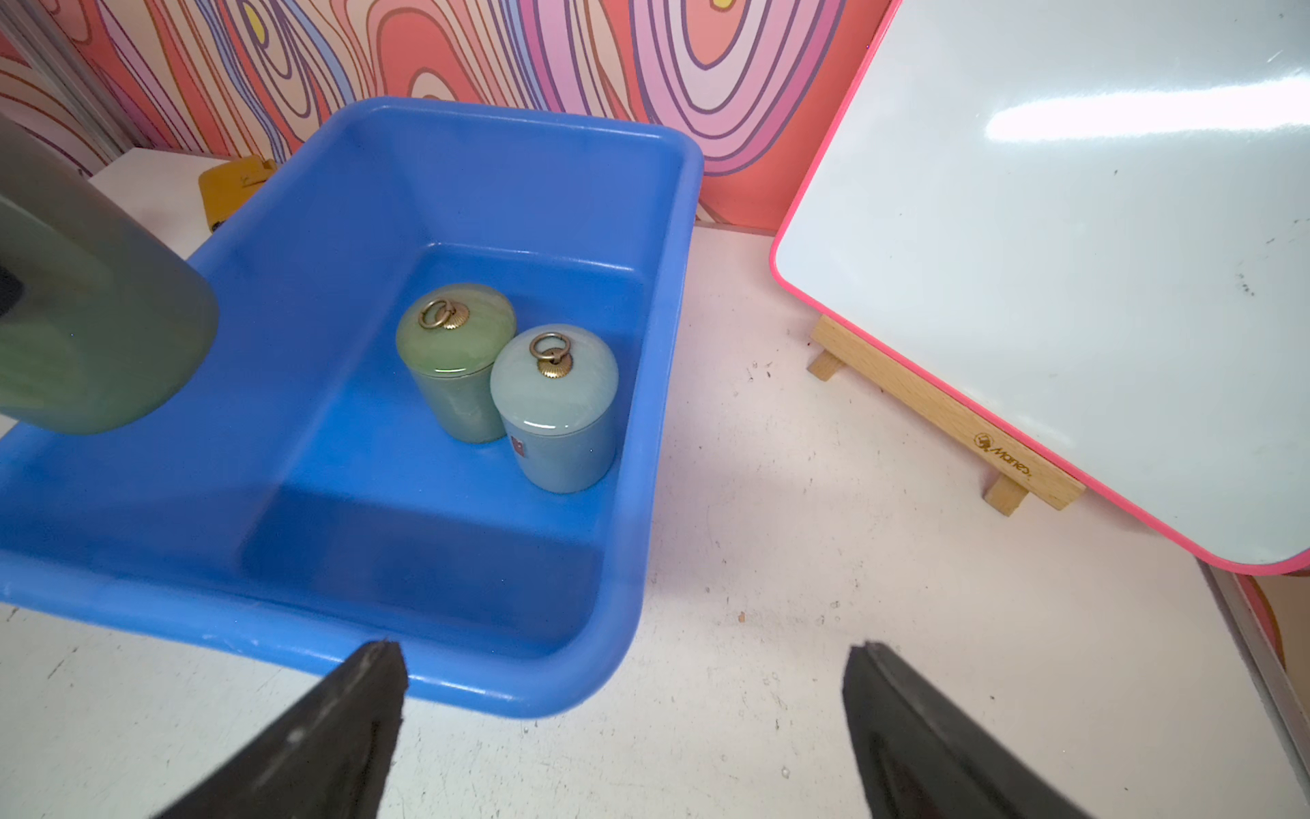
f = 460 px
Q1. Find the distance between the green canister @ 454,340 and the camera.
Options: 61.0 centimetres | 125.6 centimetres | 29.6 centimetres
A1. 29.6 centimetres

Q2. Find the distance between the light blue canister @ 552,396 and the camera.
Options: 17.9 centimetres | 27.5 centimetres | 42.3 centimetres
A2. 27.5 centimetres

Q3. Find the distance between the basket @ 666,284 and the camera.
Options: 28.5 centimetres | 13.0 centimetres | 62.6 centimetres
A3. 28.5 centimetres

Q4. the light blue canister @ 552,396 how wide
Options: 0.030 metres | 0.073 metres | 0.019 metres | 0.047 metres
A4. 0.073 metres

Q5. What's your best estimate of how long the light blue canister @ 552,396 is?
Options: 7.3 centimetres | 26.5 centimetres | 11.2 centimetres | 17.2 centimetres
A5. 11.2 centimetres

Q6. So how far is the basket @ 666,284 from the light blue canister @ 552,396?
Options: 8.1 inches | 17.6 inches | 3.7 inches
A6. 3.7 inches

